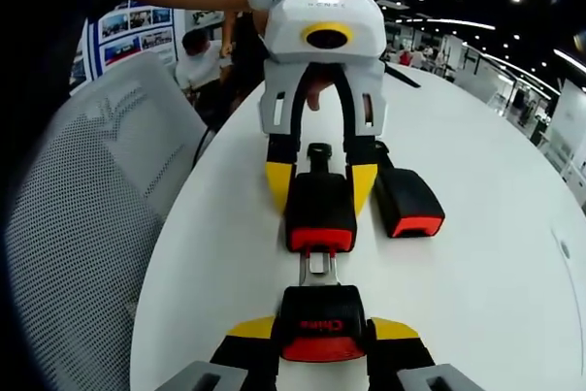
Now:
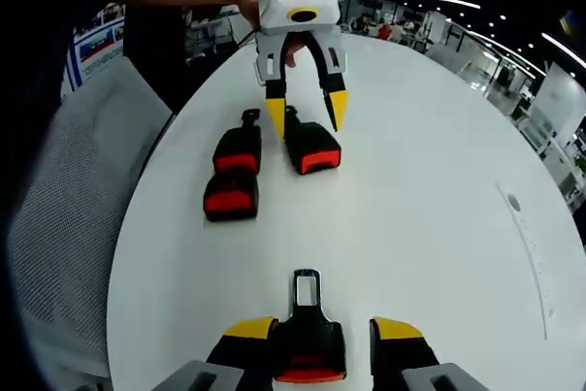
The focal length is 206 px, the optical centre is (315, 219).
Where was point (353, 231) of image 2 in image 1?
[461, 309]
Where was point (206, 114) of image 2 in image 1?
[255, 140]
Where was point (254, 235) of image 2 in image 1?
hidden
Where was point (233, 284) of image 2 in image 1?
[334, 390]
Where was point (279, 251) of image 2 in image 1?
hidden
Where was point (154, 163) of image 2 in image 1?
[188, 198]
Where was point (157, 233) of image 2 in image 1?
[203, 310]
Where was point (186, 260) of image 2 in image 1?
hidden
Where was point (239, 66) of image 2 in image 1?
hidden
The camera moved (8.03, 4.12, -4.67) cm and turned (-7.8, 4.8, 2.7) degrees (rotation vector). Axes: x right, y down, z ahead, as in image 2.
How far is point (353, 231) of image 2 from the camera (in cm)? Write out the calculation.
In image 1: (461, 309)
Lens distortion: too large to triangulate
Depth ≈ 19.9 cm
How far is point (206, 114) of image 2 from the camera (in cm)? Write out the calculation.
In image 1: (255, 140)
Lens distortion: too large to triangulate
Depth ≈ 29.5 cm
